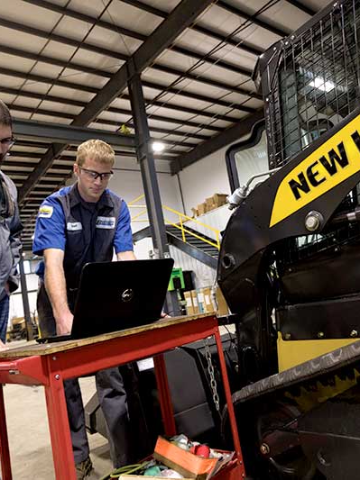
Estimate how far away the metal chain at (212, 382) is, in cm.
188.8
